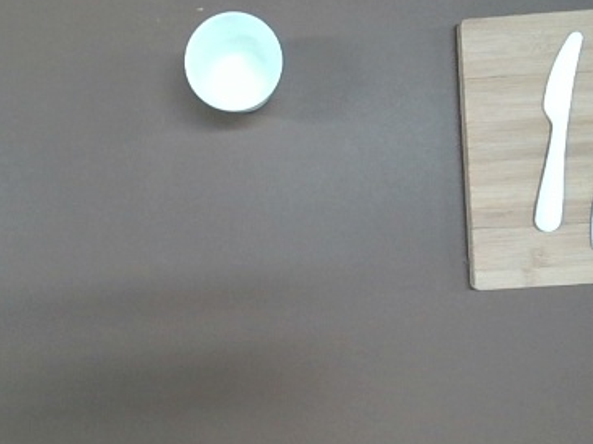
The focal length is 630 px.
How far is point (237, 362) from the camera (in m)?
0.58
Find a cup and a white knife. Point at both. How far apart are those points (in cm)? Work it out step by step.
Cup: pixel (235, 59), depth ≈ 55.4 cm
White knife: pixel (563, 72), depth ≈ 54.0 cm
Gap in the image plane ≈ 28.5 cm
Depth gap = 55.4 − 54.0 = 1.4 cm
Straight-line distance = √(gap in the image plane² + depth gap²) = √(28.5² + 1.4²) = 28.5 cm
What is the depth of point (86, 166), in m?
0.58
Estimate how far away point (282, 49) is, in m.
0.56
